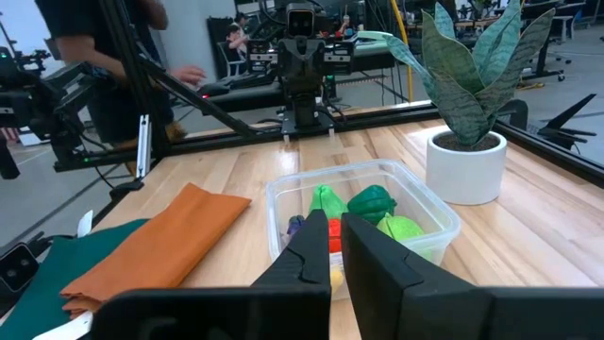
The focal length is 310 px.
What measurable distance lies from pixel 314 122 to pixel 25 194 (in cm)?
313.3

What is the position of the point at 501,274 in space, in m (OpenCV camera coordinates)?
(0.191, 0.096, 0.288)

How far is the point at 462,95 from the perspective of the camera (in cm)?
34.1

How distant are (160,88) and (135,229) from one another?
1.356ft

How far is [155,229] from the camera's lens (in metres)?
0.403

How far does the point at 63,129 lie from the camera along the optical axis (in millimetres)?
714

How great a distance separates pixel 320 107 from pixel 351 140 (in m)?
0.147

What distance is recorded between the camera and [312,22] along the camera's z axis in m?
0.519

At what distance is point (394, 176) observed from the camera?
36.8 cm

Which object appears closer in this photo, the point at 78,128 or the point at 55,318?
the point at 55,318

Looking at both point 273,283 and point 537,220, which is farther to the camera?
point 537,220

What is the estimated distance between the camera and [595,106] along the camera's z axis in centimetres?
292.0

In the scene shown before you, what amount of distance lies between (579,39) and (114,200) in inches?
284.79

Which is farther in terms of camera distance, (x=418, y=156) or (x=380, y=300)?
(x=418, y=156)

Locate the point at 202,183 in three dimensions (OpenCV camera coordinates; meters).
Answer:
(-0.183, 0.019, 0.575)

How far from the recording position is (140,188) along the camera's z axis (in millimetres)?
596

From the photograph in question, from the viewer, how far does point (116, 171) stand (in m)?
0.783

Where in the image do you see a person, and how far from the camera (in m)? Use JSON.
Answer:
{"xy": [94, 57], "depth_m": 0.771}
